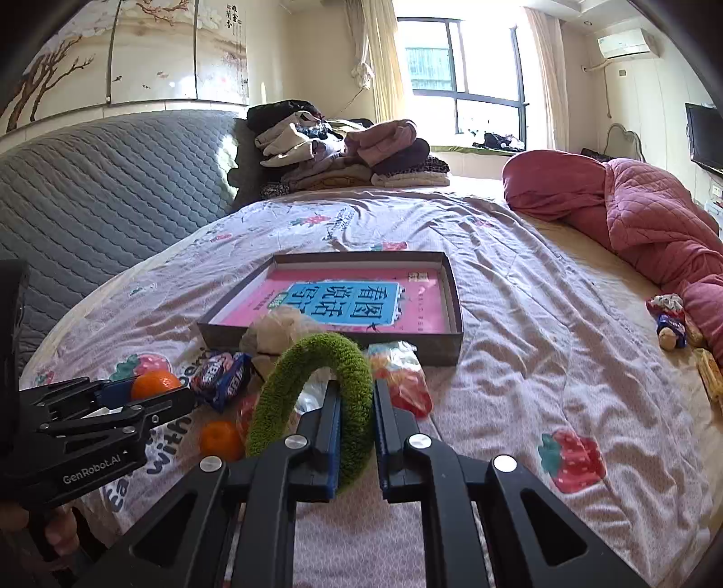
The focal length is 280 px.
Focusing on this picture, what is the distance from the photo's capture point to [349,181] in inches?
50.19

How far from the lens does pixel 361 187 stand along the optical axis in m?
1.264

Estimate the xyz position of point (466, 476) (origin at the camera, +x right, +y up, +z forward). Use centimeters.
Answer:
(2.9, -4.3, 6.2)

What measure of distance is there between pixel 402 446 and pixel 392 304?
0.286 metres

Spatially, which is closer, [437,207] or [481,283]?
[481,283]

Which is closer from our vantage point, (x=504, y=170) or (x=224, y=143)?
(x=504, y=170)

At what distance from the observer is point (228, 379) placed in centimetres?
21.6

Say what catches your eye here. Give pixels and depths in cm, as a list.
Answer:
- flat pink book (352, 300): 37.0 cm

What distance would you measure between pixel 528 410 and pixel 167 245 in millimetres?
1069

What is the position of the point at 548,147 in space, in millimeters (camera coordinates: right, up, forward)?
(1892, 1681, 1892)

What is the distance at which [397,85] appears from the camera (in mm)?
1931

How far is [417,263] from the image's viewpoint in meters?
0.437

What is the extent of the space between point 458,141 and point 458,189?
2.085 metres

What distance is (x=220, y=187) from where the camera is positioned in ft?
3.466

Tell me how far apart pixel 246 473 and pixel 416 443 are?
49 mm

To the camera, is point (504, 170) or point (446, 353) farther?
point (504, 170)

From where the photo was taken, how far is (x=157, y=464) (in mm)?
170

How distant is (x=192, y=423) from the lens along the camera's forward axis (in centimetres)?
21.2
